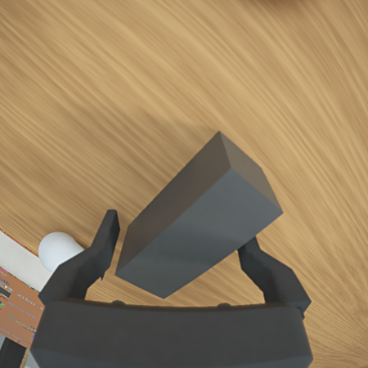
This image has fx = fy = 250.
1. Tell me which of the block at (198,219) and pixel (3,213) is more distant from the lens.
pixel (3,213)
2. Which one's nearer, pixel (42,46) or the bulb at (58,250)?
pixel (42,46)
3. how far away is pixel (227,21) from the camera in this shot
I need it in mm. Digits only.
99
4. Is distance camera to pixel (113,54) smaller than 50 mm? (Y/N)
N.
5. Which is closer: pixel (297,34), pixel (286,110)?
pixel (297,34)
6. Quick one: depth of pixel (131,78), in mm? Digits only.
115
